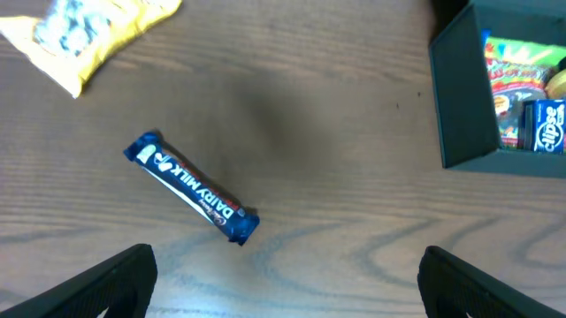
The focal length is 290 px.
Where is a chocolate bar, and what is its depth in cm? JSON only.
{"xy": [150, 151], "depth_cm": 27.8}
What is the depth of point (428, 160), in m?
0.351
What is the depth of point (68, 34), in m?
0.291
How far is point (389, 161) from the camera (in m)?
0.342
